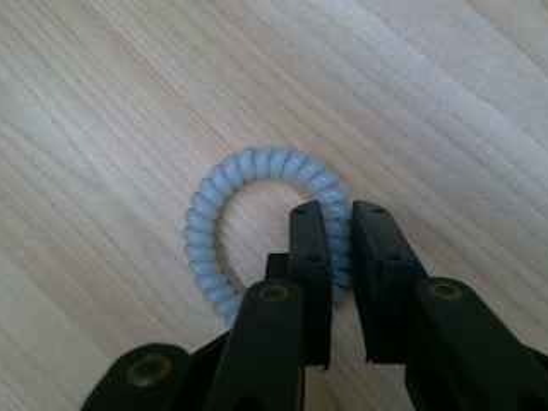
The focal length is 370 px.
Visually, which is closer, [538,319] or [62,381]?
[538,319]

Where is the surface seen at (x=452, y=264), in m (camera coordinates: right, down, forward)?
(0.053, 0.017, 0.106)

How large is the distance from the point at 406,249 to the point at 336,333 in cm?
4.5

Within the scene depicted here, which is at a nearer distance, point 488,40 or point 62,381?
point 488,40

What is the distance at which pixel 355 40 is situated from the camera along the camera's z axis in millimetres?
108

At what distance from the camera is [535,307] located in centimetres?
10.3

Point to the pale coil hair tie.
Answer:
(233, 213)

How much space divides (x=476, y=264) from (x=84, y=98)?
12.9cm

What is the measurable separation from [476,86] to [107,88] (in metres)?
0.111

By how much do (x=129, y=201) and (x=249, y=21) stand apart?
6.6 cm

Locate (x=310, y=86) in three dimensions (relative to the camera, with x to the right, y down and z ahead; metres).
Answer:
(0.011, -0.035, 0.110)

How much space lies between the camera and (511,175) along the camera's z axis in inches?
4.04

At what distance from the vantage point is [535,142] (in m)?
0.101

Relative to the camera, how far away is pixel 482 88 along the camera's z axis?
10.3 cm

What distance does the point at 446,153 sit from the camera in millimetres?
105

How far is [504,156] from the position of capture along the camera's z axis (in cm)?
10.3

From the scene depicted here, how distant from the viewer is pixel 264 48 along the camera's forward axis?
0.111m
